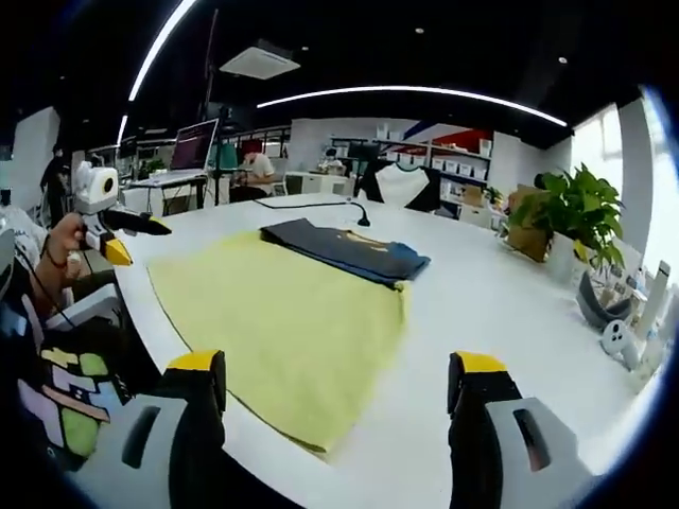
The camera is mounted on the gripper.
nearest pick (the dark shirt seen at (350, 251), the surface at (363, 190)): dark shirt seen at (350, 251)
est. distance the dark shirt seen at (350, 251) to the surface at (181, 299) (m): 0.30
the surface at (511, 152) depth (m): 3.43
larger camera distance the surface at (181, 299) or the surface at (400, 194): surface at (400, 194)
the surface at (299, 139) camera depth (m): 5.95
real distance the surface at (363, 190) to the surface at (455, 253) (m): 0.87
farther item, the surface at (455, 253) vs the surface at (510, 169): surface at (510, 169)
